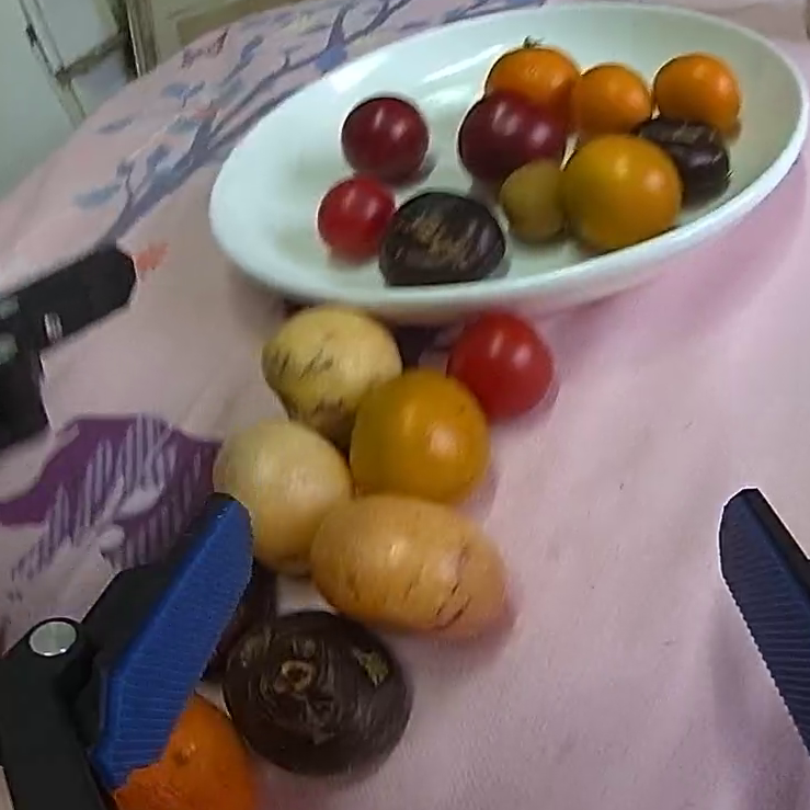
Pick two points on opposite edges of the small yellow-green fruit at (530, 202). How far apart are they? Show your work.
Real span ≈ 2.9 cm
Opposite edges: (528, 164), (534, 245)
Span in the image = √((534 - 528)² + (245 - 164)²) = 81 px
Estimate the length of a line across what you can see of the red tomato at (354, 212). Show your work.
Real span ≈ 3.4 cm
Opposite edges: (336, 257), (369, 177)
Span in the image = √((369 - 336)² + (257 - 177)²) = 87 px
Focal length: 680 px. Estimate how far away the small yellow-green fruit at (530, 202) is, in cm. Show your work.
Depth = focal length × real span / span in the image = 680 × 2.9 / 81 = 24.3 cm
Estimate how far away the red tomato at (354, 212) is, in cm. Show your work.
Depth = focal length × real span / span in the image = 680 × 3.4 / 87 = 26.6 cm
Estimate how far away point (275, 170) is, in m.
0.313
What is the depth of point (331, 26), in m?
0.535
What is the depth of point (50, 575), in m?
0.187
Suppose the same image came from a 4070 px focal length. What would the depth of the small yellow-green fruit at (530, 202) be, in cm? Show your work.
Depth = focal length × real span / span in the image = 4070 × 2.9 / 81 = 145.7 cm
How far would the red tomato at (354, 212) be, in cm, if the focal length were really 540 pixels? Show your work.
Depth = focal length × real span / span in the image = 540 × 3.4 / 87 = 21.1 cm
